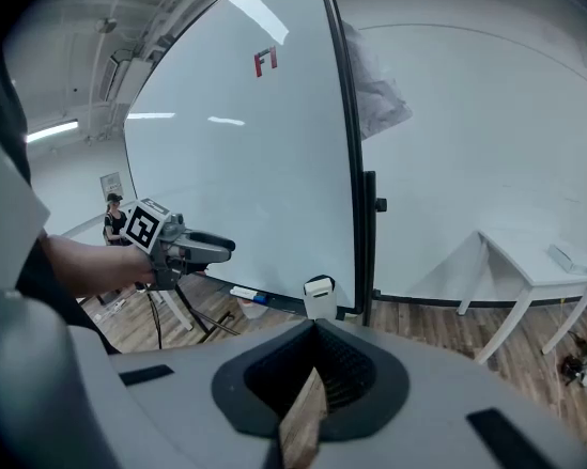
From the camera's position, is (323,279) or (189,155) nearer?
(323,279)

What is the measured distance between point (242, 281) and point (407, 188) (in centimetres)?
110.1

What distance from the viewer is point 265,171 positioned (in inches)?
12.86

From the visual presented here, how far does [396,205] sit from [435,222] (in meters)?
0.316

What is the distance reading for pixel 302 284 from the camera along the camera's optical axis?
16.08 inches

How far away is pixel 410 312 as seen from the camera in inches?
43.41

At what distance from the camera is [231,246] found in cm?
33.2

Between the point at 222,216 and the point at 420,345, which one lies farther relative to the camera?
the point at 222,216

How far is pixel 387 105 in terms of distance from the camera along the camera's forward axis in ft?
0.671

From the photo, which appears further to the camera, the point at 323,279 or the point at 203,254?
the point at 323,279

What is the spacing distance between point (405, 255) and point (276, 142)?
123.0 centimetres

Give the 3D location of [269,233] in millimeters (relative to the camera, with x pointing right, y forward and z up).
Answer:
(-56, 386, 3)

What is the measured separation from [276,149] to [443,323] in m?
1.654

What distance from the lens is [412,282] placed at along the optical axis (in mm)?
1108

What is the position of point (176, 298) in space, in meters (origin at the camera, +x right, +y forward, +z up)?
(-1.637, 1.930, -0.859)

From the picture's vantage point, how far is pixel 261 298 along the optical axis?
18.44 inches

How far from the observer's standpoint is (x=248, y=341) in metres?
0.074

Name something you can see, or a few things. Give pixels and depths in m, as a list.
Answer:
- eraser [261,297]: 0.471 m
